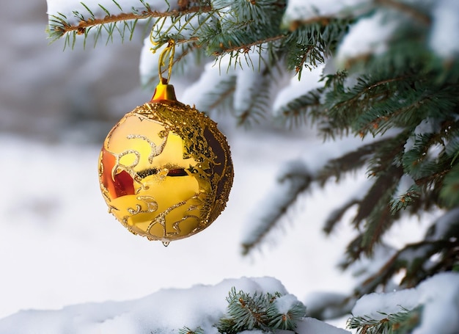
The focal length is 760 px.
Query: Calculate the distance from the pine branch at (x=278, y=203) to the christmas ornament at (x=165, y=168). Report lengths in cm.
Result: Approximately 23.6 cm.
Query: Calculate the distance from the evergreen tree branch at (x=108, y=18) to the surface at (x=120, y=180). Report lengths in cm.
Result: Approximately 9.0 cm.
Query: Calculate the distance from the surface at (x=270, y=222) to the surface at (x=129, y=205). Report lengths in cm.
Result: Approximately 23.3 cm.
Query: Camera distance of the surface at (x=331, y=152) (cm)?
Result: About 62.0 cm from the camera.
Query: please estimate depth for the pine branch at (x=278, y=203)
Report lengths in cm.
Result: Estimated at 64.5 cm.
